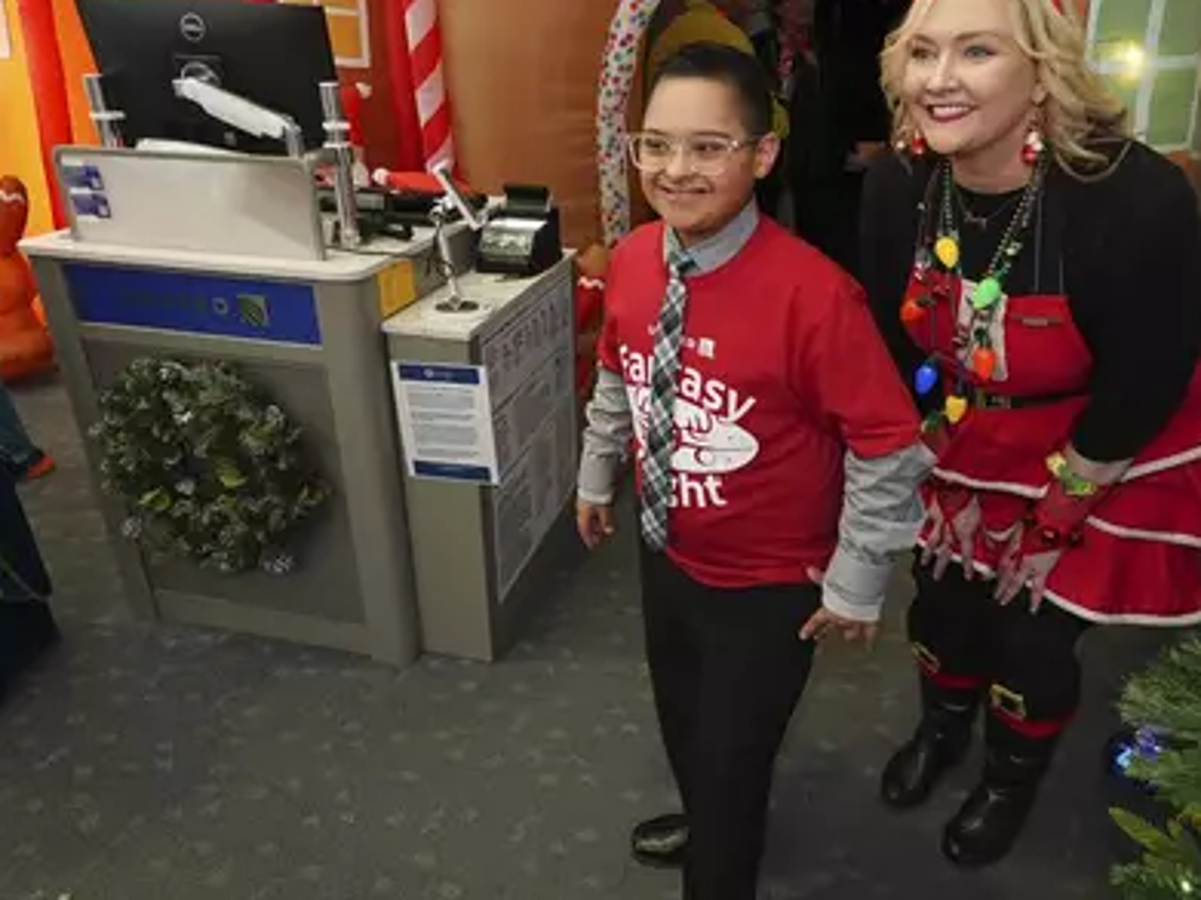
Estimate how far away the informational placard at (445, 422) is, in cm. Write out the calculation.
Endpoints: (444, 363), (444, 480)
Actual size ≈ 26.5 cm
Apparent size = 480 - 363 = 117 px
Focal length ≈ 1040 px
Depth = focal length · actual size / apparent size = 1040 · 26.5 / 117 = 235.6 cm
